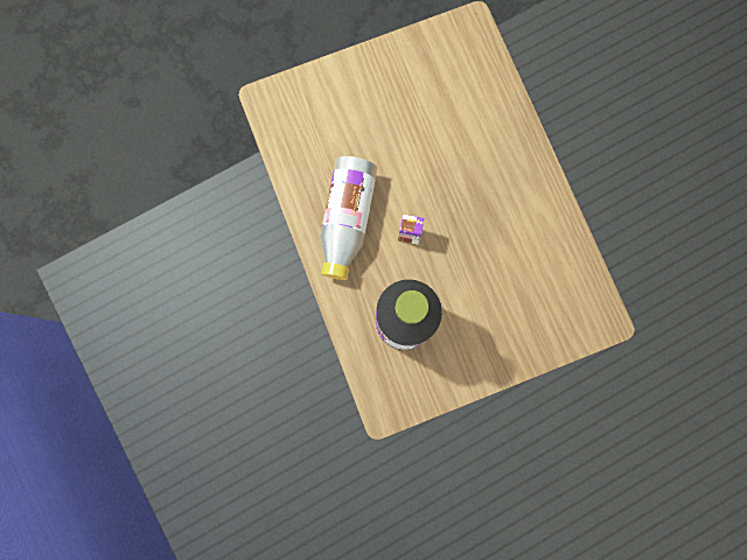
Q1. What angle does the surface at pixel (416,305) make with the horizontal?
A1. Approx. 0 degrees.

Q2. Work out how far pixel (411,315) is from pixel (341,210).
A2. Approx. 7.2 inches.

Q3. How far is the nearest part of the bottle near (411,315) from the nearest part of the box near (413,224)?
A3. Approx. 2.4 inches.

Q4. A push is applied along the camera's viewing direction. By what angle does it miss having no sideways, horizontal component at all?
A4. Approx. 9 degrees.

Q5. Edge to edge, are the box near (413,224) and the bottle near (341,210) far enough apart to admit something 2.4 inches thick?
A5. No.

